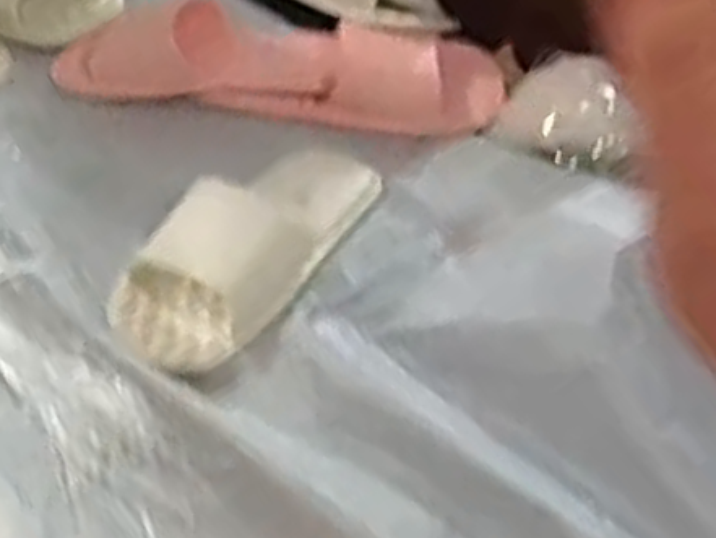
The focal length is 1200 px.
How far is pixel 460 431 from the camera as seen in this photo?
659 millimetres

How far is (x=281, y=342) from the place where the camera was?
0.708m

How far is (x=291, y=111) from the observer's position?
89.0cm

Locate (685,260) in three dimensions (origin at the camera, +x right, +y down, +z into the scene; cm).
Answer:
(6.1, -0.1, 23.4)

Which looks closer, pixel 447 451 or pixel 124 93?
pixel 447 451

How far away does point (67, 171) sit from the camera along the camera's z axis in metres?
0.828

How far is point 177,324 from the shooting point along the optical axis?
0.714 m

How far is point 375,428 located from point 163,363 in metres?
0.132

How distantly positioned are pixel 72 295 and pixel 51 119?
7.97 inches

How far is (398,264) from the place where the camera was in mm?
777

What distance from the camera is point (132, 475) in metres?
0.629

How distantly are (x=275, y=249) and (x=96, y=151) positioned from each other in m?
0.190

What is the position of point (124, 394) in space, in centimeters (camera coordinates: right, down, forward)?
(-13.3, 7.0, 66.1)

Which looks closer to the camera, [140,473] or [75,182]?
[140,473]

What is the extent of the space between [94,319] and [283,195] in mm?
164

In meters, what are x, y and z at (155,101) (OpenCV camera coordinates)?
(-0.153, -0.124, 0.885)

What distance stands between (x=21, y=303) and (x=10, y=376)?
2.20 inches

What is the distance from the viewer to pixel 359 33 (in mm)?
896

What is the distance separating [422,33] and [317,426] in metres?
0.364

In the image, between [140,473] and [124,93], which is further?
[124,93]

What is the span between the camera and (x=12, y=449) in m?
0.635
